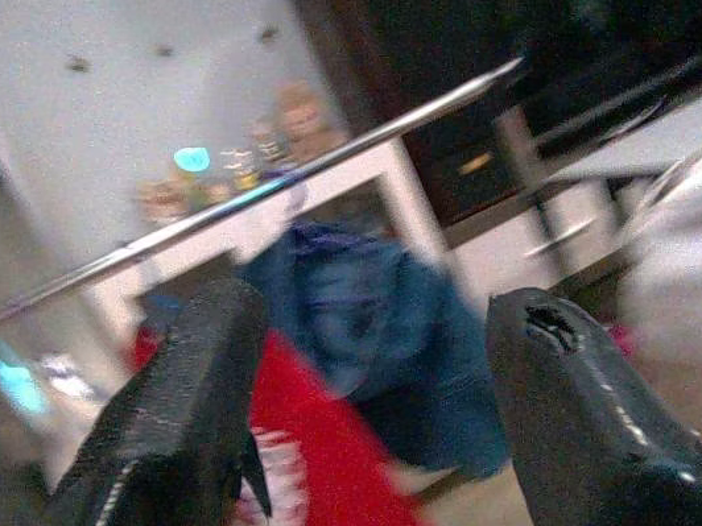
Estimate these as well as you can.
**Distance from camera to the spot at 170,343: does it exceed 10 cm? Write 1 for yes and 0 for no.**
0

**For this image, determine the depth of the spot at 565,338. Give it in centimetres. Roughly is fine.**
It's 8 cm away.

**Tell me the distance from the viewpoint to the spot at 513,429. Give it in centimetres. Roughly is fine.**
The depth is 9 cm.

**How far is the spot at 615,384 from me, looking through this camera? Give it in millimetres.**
Depth: 67 mm.

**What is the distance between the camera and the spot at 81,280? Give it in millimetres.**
650 mm from the camera.

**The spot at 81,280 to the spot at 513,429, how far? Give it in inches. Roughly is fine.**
approx 26 in

